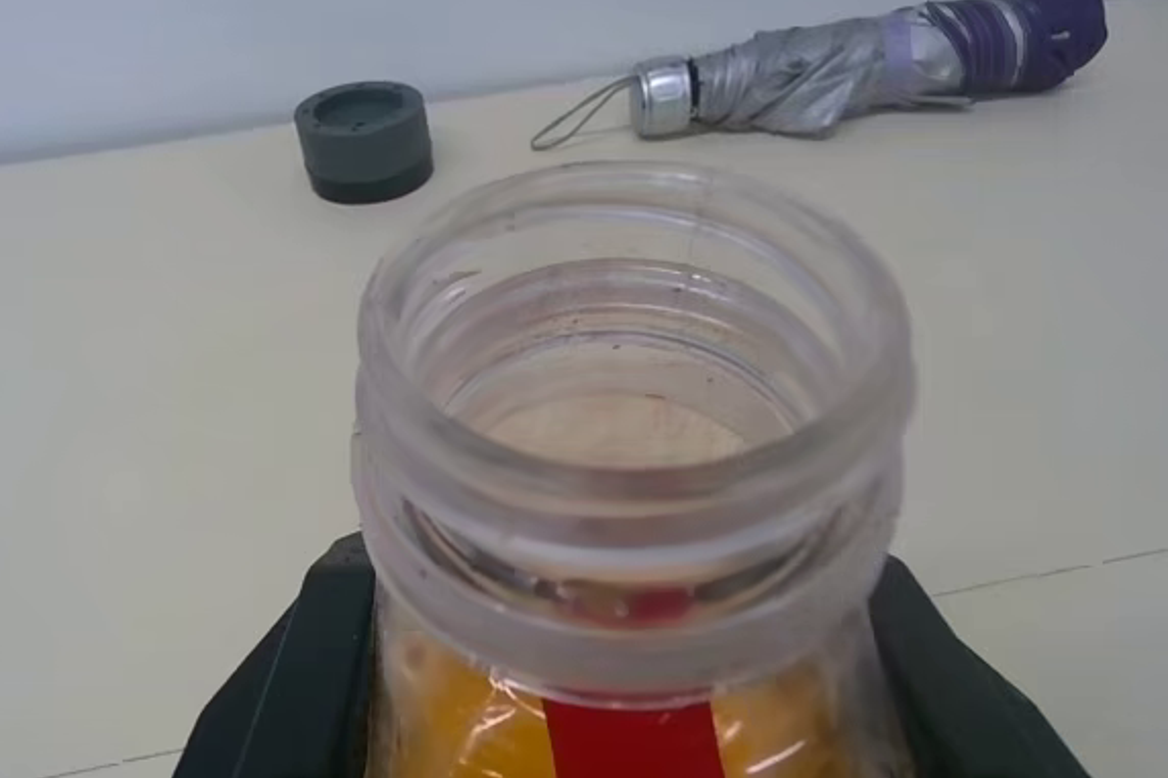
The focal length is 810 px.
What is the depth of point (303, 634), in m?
0.069
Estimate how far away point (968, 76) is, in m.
0.407
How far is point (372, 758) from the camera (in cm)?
6.7
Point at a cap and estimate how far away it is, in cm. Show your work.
Position in the image: (366, 146)
Endpoints: (302, 154), (427, 131)
Span in pixels = √((427 − 302)² + (154 − 131)²) = 127 px
True span ≈ 6.2 cm
Depth = focal length × true span ÷ span in pixels = 810 × 6.2 ÷ 127 = 39.5 cm
